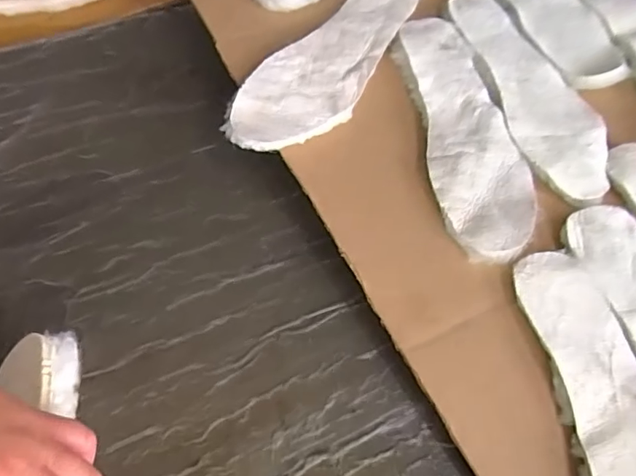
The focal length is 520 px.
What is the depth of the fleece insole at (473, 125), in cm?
49.9
